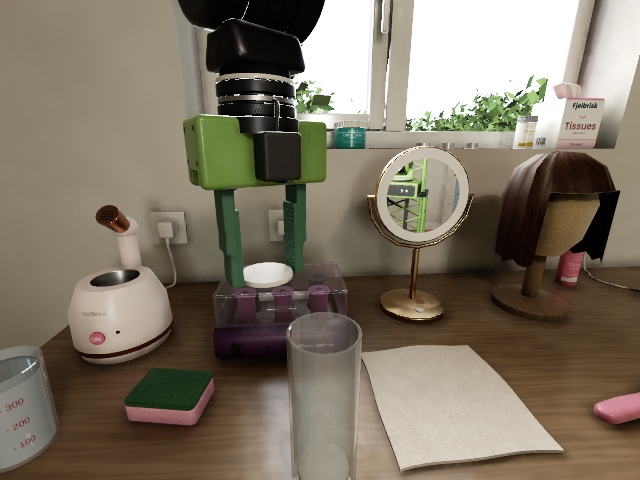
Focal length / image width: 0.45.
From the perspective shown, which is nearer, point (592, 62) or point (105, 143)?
point (105, 143)

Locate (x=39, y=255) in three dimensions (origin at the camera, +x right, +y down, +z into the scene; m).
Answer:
(-0.704, 0.039, 0.763)

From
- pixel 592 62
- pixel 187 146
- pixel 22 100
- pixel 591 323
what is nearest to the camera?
pixel 187 146

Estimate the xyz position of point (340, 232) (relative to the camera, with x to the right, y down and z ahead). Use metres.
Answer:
(0.055, -0.020, 0.813)

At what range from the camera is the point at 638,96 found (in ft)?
2.548

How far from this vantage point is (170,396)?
1.302 ft

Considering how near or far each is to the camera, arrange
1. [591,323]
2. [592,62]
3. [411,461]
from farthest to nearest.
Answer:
[592,62]
[591,323]
[411,461]

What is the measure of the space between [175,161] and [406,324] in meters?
0.642

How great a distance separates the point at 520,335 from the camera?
58.0 cm

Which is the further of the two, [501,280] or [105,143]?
[501,280]

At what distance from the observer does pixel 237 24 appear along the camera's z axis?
0.675 ft

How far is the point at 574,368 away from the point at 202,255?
801 millimetres

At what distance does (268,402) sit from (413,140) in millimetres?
802

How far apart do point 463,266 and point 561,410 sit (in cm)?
49.3

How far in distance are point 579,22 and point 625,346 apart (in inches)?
34.91

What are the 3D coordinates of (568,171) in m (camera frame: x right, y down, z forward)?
(0.443, -0.122, 0.542)

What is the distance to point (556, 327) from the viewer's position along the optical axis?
1.987 feet

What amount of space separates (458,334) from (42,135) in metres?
0.990

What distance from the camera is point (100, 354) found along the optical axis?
487mm

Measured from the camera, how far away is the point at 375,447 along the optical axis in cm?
36.3

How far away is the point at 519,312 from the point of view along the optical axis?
642mm

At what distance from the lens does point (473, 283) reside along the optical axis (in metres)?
0.802

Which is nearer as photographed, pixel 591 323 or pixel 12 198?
pixel 591 323
